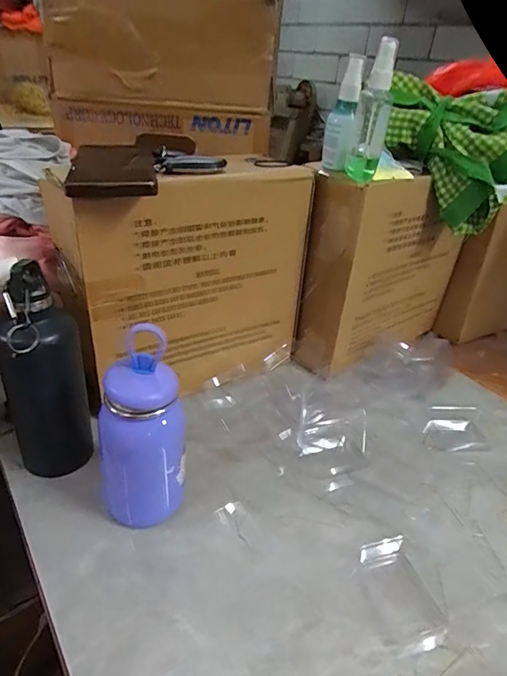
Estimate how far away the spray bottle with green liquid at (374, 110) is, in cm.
49.7
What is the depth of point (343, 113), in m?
0.502
